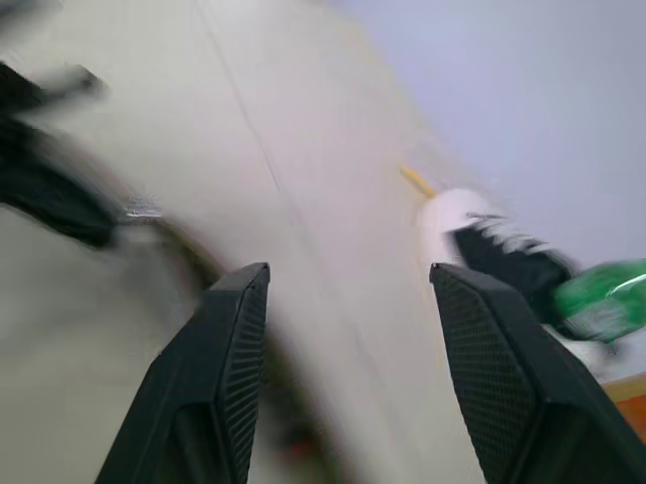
[request] Need depth of the spot at pixel <496, 381> from the camera. Reply in plain English.
[reply] Around 6.7 cm.
[request] Can you tell if the spot at pixel <296, 196> is closer to the camera than the spot at pixel <227, 395>?
[reply] no
[request] What's the distance to the spot at pixel <243, 312> from the camera position? Reply in plain English.
[reply] That's 7.6 cm.
[request] What is the distance between the spot at pixel <296, 196> and the spot at pixel <483, 318>, measured point to point? Reply in plain English.
[reply] I'd say 33.6 cm.
[request] closer to camera: the spot at pixel <585, 284> or the spot at pixel <184, 338>? Reply in plain English.
[reply] The spot at pixel <184, 338> is nearer.
[request] Quick sanity check: the spot at pixel <483, 318> more than 3 cm out from the camera?
[reply] yes
